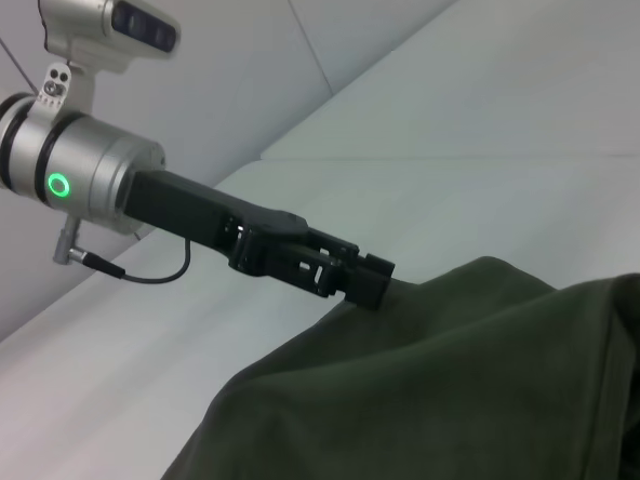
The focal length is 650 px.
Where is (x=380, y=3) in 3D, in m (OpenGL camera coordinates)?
(0.101, 0.398, -1.112)

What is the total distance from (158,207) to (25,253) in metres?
0.52

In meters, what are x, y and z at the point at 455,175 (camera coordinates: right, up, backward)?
(0.126, 0.060, -0.608)

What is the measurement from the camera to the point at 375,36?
1.12 metres

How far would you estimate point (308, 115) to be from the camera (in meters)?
1.06

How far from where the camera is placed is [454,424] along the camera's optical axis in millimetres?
284

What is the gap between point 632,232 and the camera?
1.370ft

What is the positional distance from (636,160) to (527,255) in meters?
0.12

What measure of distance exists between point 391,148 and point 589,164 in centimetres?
26.9

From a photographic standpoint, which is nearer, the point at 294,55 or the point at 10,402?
the point at 10,402

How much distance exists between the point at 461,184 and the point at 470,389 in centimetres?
32.7

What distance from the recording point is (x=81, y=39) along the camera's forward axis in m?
0.41

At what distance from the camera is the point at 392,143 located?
2.478ft

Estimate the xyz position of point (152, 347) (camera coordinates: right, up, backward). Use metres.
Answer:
(-0.153, -0.098, -0.603)

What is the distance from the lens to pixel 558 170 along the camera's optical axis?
1.733 ft

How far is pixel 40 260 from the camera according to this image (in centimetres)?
85.6

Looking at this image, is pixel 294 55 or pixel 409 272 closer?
pixel 409 272

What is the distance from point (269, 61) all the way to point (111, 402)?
0.62m

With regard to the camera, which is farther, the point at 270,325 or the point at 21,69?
the point at 21,69

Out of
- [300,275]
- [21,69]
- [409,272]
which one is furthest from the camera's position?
[21,69]

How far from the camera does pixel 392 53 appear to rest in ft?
3.62

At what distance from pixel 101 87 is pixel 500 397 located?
73.9 cm

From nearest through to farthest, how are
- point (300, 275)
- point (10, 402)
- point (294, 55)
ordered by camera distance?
point (300, 275), point (10, 402), point (294, 55)
